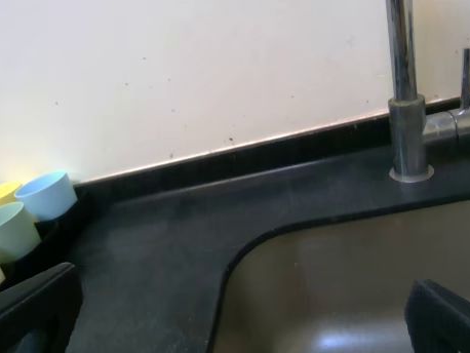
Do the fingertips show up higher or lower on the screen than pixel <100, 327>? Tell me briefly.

In the picture, the fingertips appear higher than pixel <100, 327>.

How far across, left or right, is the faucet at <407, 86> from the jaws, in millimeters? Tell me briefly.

Something like 168 millimetres to the right.

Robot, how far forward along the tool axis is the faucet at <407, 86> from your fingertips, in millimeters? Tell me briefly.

Something like 290 millimetres.

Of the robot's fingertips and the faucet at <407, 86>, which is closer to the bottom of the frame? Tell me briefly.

The robot's fingertips are nearer the bottom of the frame than the faucet at <407, 86>.

